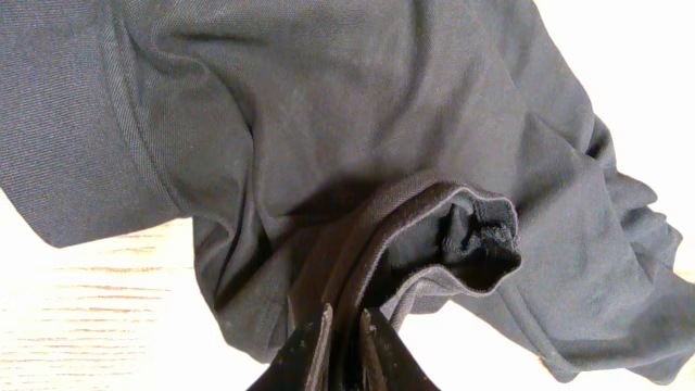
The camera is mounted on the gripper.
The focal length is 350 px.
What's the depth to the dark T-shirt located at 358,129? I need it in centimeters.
roughly 20.1 centimeters

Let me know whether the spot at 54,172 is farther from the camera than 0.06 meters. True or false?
true

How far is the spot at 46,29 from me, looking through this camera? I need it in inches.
roughly 5.8 inches

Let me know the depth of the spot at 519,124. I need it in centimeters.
roughly 23.3 centimeters

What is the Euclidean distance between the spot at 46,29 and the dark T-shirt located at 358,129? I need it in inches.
roughly 5.8 inches

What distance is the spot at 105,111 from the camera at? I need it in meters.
roughly 0.152 meters

